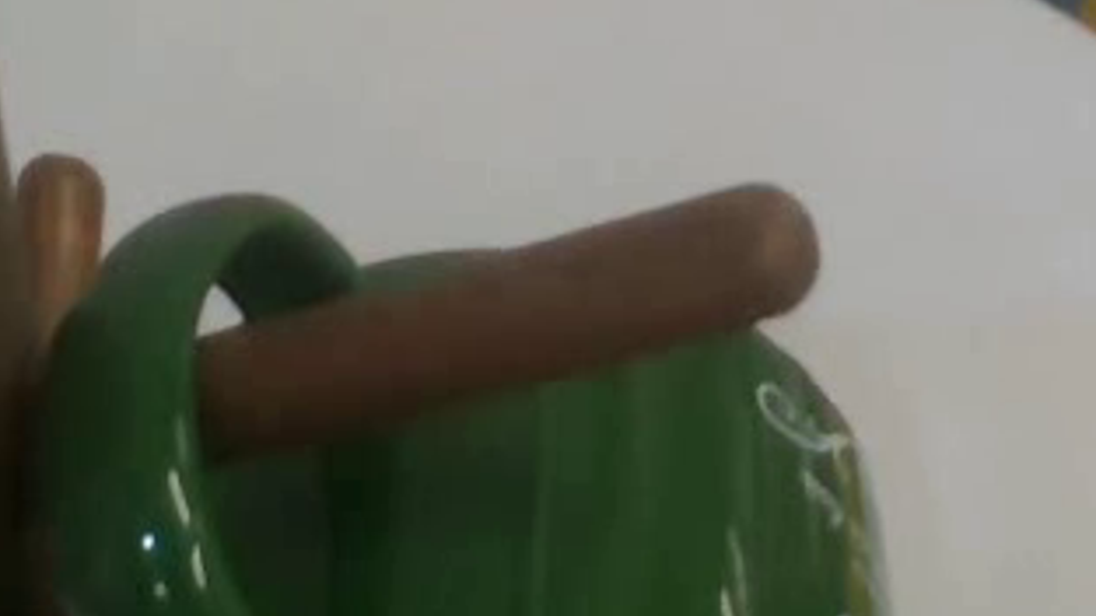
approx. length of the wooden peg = 0.045 m
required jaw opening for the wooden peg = 0.010 m
